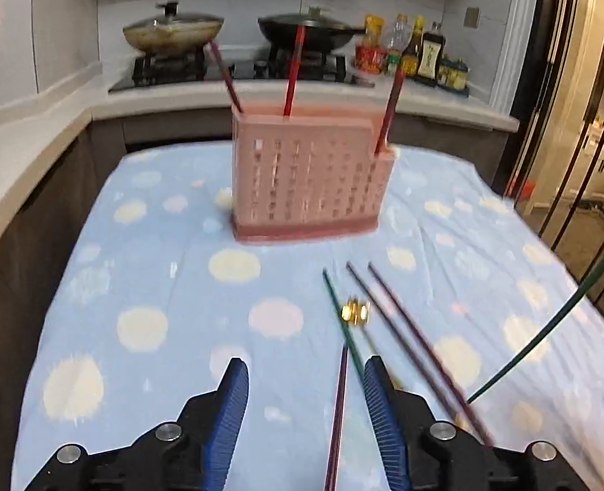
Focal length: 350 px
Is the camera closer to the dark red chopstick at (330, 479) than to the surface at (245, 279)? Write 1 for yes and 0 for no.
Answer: 1
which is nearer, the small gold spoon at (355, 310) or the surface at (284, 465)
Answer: The surface at (284, 465) is the nearer one.
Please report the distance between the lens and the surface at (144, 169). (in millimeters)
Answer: Approximately 520 millimeters.
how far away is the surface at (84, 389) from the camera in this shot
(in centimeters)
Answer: I'd estimate 22 centimeters.
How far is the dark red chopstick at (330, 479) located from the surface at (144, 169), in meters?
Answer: Around 0.51 meters.
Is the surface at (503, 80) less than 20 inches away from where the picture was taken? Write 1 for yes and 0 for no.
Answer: 0
